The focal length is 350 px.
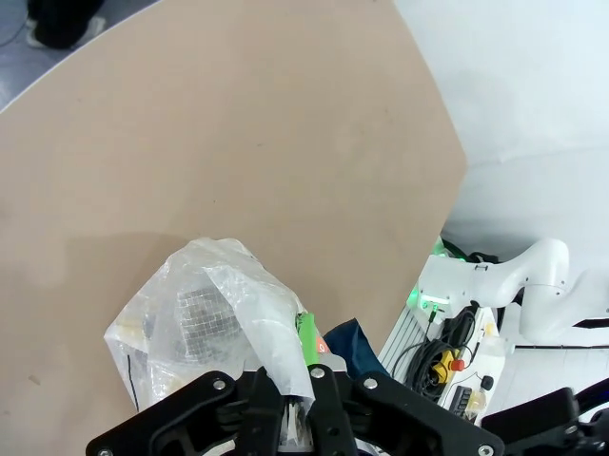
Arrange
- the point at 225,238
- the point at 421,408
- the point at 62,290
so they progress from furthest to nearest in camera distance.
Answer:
the point at 225,238
the point at 62,290
the point at 421,408

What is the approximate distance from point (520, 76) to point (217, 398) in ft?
4.072

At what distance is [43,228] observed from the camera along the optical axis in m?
0.239

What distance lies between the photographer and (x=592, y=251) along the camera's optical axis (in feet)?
4.230

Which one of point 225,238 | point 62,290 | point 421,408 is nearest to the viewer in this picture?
point 421,408

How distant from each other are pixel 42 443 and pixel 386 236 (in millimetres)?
539

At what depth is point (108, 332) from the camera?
0.279 meters

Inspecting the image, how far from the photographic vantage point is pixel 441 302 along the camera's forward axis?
778 mm

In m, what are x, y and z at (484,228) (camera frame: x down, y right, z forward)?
(-0.036, 0.965, 1.596)

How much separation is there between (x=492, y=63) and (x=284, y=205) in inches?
38.68

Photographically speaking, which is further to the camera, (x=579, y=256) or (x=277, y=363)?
(x=579, y=256)

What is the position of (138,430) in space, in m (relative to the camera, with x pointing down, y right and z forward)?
(0.052, -0.042, 0.074)

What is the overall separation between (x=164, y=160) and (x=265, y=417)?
27.9cm

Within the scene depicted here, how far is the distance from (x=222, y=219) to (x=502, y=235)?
1668mm

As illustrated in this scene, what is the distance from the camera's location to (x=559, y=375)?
1676 millimetres

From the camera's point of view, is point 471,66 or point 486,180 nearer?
point 471,66

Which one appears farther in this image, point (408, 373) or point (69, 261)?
point (408, 373)

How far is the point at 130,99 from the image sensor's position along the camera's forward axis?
0.908 ft

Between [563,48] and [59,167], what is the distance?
1.240 meters

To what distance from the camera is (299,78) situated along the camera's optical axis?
414 millimetres

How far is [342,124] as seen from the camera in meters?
0.469

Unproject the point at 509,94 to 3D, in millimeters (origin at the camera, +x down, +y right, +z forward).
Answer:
(-487, 734, 964)

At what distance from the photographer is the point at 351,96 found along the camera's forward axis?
0.481 meters
